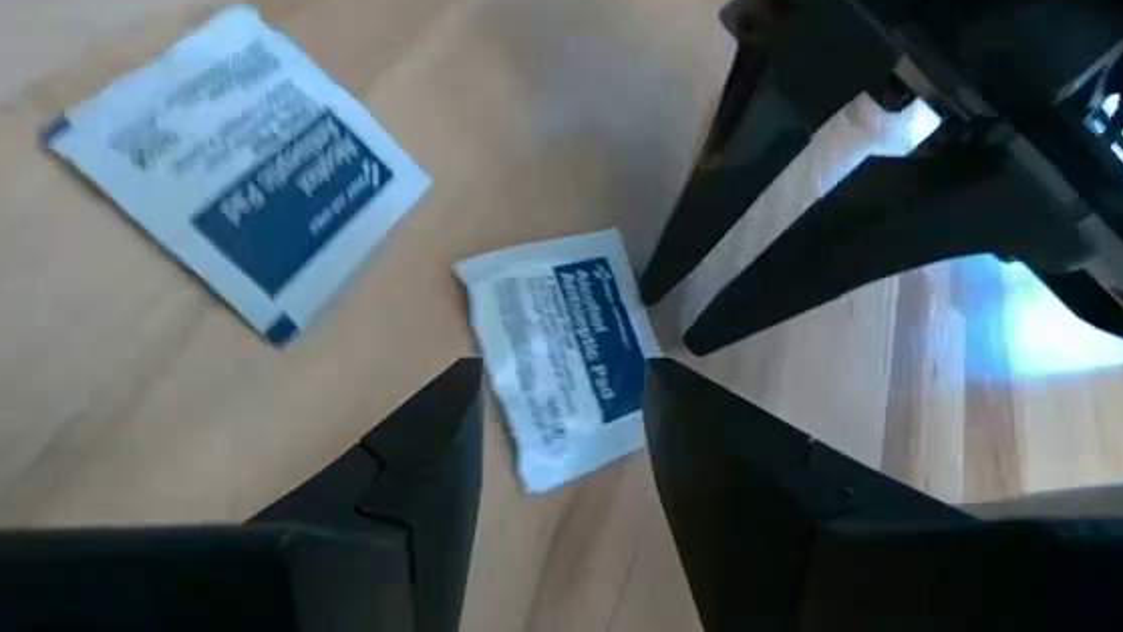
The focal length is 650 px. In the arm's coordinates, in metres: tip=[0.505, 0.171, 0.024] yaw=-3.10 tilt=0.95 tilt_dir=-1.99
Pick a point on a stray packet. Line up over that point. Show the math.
Stray packet: at (568, 343)
Going straight down, the gripper lands at: (488, 417)
Gap right in the picture ≈ 0.020 m
Gap up in the picture ≈ 0.019 m
Picture right, in the arm's axes = (cos(yaw), sin(yaw)) = (cos(-3.10), sin(-3.10)) = (-0.999, -0.042)
Picture up, in the arm's axes = (-sin(yaw), cos(yaw)) = (0.042, -0.999)
Move = gap right · picture right + gap up · picture up = 0.020 · (-0.999, -0.042) + 0.019 · (0.042, -0.999) = (-0.019, -0.020) m
New position = tip + move = (0.505, 0.171) + (-0.019, -0.020) = (0.486, 0.151) m
Length of the move = √((-0.019)² + (-0.020)²) = 0.028 m
Lined up before moving (within 0.02 m)? 0.028 ≥ 0.02, so no
